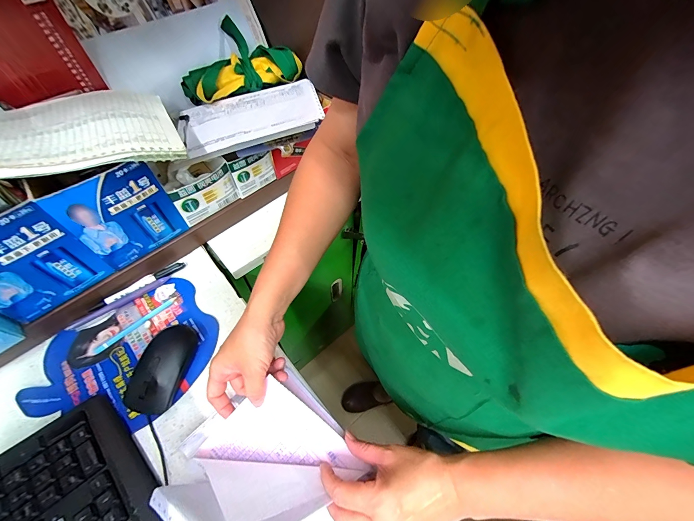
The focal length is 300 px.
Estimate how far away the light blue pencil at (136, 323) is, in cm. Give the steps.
Edge pixels: (89, 355), (173, 300)
Actual size across the line of sight ≈ 14.6 cm
Size in the image = sqrt((173 - 89)^2 + (355 - 300)^2) = 100 px
Depth = focal length * actual size / size in the image = 300 * 14.6 / 100 = 43.8 cm
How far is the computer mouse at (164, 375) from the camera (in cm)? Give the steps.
Edge pixels: (182, 324), (141, 414)
Actual size across the line of sight ≈ 13.0 cm
Size in the image = sqrt((182 - 141)^2 + (414 - 324)^2) = 99 px
Depth = focal length * actual size / size in the image = 300 * 13.0 / 99 = 39.4 cm
